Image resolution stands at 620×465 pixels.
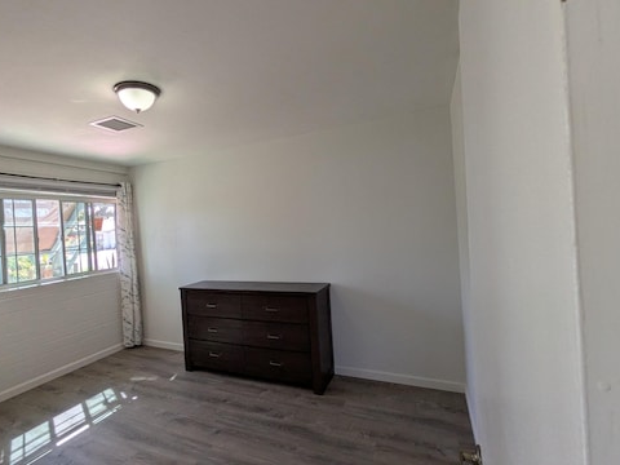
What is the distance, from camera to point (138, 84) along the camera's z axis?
1.82 m

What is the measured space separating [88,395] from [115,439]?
86 cm

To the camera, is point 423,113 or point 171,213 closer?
point 423,113

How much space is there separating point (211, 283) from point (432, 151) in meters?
2.47

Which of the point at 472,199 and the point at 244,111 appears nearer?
the point at 472,199

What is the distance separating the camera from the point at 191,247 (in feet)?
12.4

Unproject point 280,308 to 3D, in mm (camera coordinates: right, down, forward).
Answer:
(-274, 666, 2940)

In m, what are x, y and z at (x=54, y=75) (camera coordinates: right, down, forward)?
(-1.39, -0.85, 1.66)

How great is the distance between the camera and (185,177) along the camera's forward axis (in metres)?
3.76

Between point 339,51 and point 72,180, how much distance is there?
321 centimetres

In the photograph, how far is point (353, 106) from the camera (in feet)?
8.58

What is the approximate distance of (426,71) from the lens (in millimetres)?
2133

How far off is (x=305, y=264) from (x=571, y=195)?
3.03 m

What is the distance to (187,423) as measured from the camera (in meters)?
2.38

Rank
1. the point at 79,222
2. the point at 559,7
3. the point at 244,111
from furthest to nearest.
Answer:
the point at 79,222 > the point at 244,111 > the point at 559,7

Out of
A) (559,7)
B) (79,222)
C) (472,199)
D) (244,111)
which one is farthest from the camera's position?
(79,222)

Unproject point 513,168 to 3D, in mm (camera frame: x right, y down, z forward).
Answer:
(292, -94, 530)

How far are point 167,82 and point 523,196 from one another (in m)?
1.98

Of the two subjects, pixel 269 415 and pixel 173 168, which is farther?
pixel 173 168

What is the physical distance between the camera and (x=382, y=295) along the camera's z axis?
3.03m

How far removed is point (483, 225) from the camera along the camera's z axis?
2.95 feet

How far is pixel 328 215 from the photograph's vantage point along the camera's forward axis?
319cm

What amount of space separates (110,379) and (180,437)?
1.38 meters
